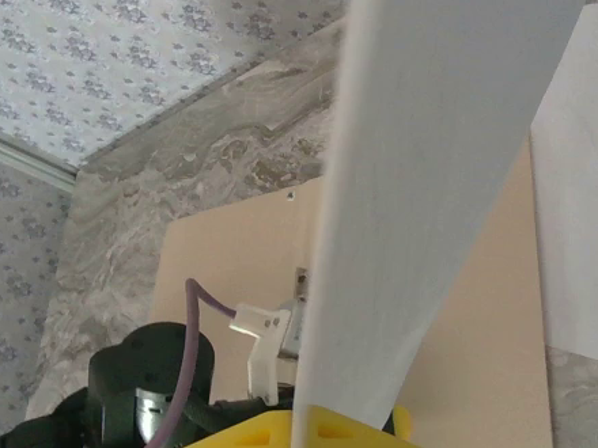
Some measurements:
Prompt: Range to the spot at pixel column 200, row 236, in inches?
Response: 27.3 inches

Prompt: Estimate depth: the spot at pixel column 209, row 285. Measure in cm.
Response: 64.4 centimeters

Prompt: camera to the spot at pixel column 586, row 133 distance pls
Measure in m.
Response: 0.428 meters

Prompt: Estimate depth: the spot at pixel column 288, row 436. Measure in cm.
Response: 7.9 centimeters

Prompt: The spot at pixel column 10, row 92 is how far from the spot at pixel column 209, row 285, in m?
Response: 0.505 meters

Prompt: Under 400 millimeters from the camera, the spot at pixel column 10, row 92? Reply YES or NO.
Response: NO

